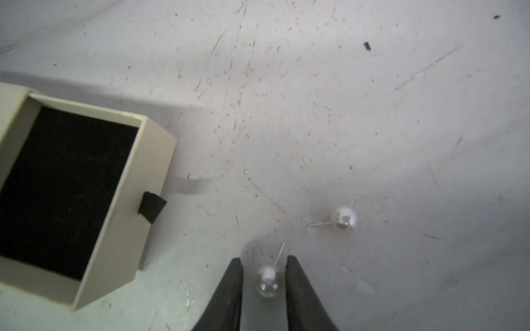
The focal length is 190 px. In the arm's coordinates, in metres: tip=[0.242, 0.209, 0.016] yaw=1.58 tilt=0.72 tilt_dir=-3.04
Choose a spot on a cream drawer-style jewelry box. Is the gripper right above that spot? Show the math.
Cream drawer-style jewelry box: pixel (85, 157)
Going straight down, the gripper lands at: (263, 265)
Error right in the image ~ -0.093 m
Error up in the image ~ 0.051 m
Image right, in the arm's axes = (cos(yaw), sin(yaw)) = (cos(1.58), sin(1.58)) = (-0.009, 1.000)
Image up, in the arm's axes = (-sin(yaw), cos(yaw)) = (-1.000, -0.009)
Move = error right * image right + error up * image up = -0.093 * (-0.009, 1.000) + 0.051 * (-1.000, -0.009) = (-0.050, -0.093) m
Goal = tip + move = (0.242, 0.209) + (-0.050, -0.093) = (0.192, 0.116) m
Length of the move = sqrt((-0.050)**2 + (-0.093)**2) = 0.106 m
Lined up (within 0.02 m)? 0.106 >= 0.02, so no
